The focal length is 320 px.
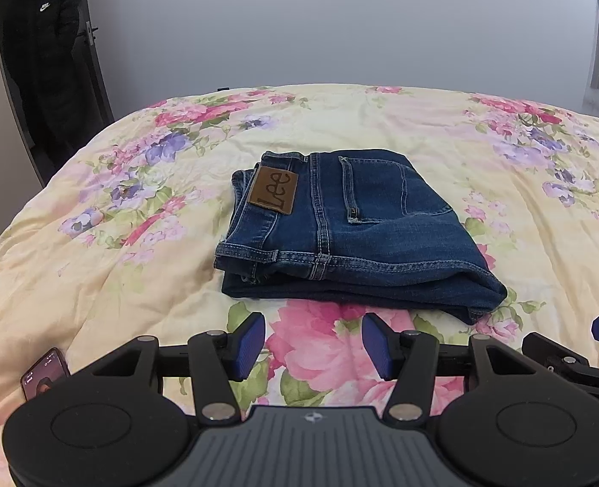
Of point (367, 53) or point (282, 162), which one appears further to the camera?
point (367, 53)

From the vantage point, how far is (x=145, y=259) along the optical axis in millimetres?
324

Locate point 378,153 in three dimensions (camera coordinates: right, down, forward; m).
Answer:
(0.116, -0.132, 0.445)

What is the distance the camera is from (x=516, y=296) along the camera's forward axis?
0.280m

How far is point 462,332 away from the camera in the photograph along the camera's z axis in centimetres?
26.7

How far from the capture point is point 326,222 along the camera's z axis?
334 millimetres

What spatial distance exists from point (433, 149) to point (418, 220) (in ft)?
0.885

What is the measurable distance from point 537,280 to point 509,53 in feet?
6.358

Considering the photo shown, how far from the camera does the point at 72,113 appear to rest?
1.459m

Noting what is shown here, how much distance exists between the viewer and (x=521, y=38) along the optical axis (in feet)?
4.247

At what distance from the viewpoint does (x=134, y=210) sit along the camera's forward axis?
44.8cm

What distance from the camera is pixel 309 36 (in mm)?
1628

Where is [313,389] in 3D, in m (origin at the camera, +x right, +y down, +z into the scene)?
(0.010, 0.114, 0.230)

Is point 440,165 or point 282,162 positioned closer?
point 282,162

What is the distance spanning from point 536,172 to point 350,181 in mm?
377

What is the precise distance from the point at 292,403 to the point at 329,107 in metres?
0.634

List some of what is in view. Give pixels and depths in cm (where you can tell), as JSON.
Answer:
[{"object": "long black coat", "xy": [42, 52]}, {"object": "floral quilt", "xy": [98, 257], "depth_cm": 35.2}, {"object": "phone", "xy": [45, 374]}]

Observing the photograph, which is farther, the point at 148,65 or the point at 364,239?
the point at 148,65
